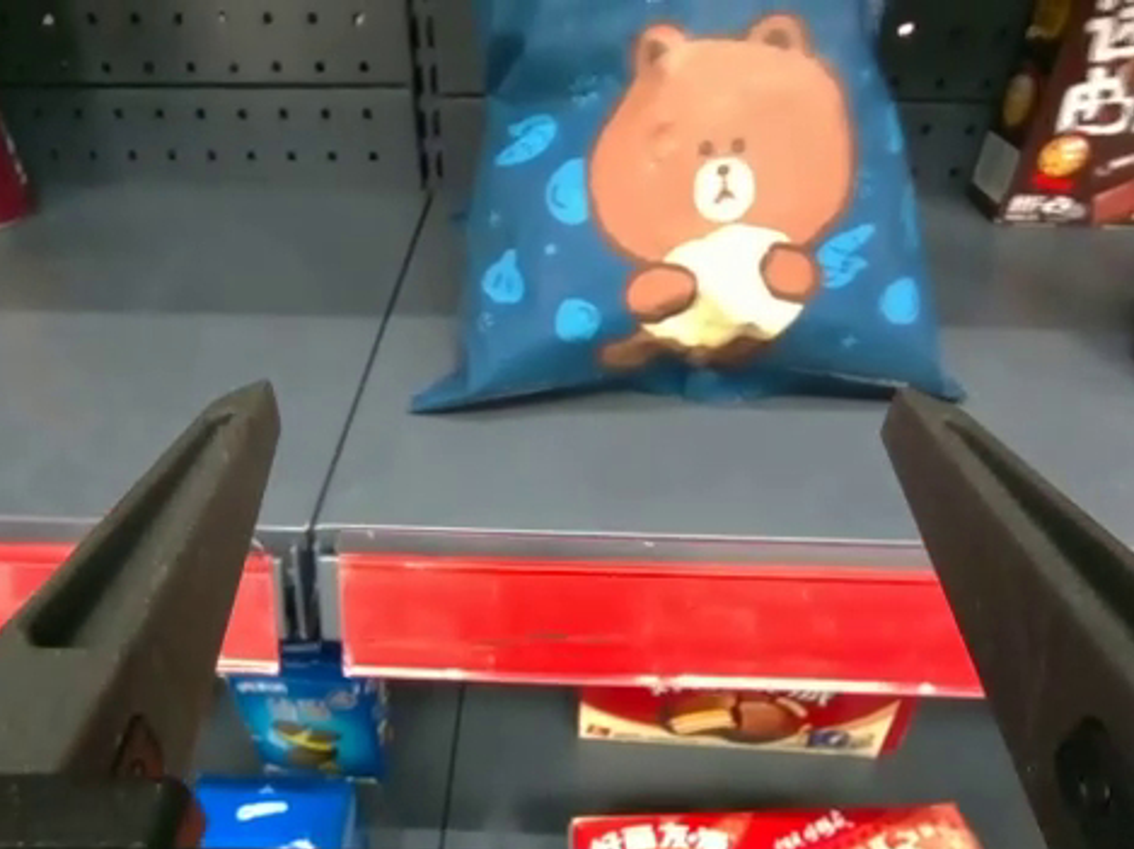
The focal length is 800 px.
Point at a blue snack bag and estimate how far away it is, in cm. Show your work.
Position in the image: (692, 233)
Edge pixels: (472, 205), (912, 194)
Apparent size = sqrt((912 - 472)^2 + (205 - 194)^2) = 440 px
Physical size ≈ 13.7 cm
Depth = focal length * physical size / apparent size = 800 * 13.7 / 440 = 24.9 cm
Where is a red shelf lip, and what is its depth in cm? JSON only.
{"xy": [450, 618], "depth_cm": 24.3}
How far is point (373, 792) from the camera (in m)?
0.58
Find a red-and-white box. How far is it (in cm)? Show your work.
Position in the image: (903, 833)
Edge pixels: (569, 834), (968, 829)
Apparent size = sqrt((968 - 569)^2 + (834 - 829)^2) = 399 px
Physical size ≈ 23.4 cm
Depth = focal length * physical size / apparent size = 800 * 23.4 / 399 = 46.9 cm
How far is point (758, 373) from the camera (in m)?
0.27
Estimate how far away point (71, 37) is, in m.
0.41
